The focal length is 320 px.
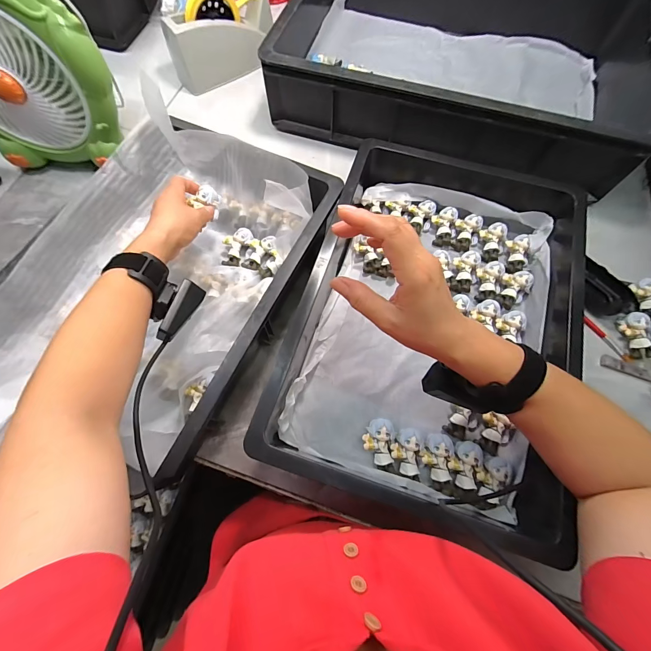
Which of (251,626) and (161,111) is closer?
(251,626)

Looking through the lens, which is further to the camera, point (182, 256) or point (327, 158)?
point (327, 158)

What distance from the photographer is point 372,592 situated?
0.221 meters

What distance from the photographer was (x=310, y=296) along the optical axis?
36.5 cm

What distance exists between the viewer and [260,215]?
0.482m

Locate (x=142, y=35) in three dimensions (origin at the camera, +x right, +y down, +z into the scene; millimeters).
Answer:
(-367, -583, 642)

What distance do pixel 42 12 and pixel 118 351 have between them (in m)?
0.408

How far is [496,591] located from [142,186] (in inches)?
22.72

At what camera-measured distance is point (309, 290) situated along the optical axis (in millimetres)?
364

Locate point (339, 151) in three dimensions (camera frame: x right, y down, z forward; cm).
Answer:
(2.4, -30.8, 56.7)

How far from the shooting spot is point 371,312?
0.260m

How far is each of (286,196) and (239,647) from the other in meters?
0.411

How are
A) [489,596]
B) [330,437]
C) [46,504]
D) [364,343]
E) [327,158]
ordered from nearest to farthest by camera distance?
[46,504] → [489,596] → [330,437] → [364,343] → [327,158]

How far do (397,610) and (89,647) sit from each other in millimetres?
174

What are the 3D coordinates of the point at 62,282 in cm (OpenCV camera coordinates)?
(-33.3, -5.4, 40.4)

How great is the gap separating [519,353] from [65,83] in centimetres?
62.8

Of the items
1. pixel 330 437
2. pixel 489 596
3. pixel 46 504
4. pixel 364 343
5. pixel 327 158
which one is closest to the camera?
pixel 46 504

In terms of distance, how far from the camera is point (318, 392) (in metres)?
0.410

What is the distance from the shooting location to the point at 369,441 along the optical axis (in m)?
0.370

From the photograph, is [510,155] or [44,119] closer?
[44,119]

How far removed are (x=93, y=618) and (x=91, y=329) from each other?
0.186m

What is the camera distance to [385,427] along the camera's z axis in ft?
1.213

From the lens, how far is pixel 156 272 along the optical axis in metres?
0.316
